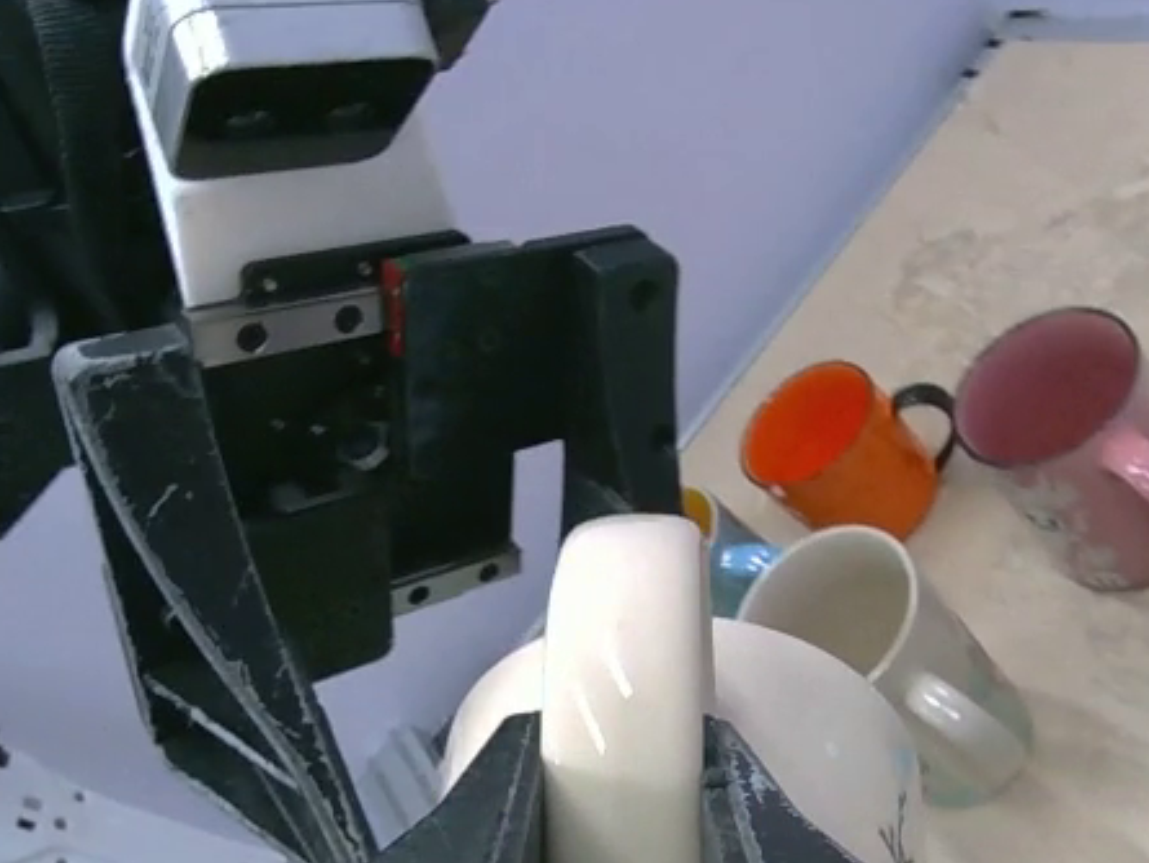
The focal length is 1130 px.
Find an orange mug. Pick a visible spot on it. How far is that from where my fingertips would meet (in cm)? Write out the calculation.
Where the fingertips would meet: pixel (623, 798), depth ~ 14.8 cm
Orange mug: pixel (832, 456), depth ~ 64.4 cm
Forward = object depth - fingertip depth = 64.4 - 14.8 = 49.6 cm
Right of the fingertips ~ 11.4 cm
Down from the fingertips ~ -10.8 cm
Distance = sqrt(forward**2 + right**2 + down**2) = sqrt(49.6**2 + 11.4**2 + (-10.8)**2) = 52.0 cm
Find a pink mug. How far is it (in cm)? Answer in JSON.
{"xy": [1070, 422], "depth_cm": 48.0}
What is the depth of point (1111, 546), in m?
0.520
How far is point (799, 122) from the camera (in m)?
0.857
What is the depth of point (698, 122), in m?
0.819
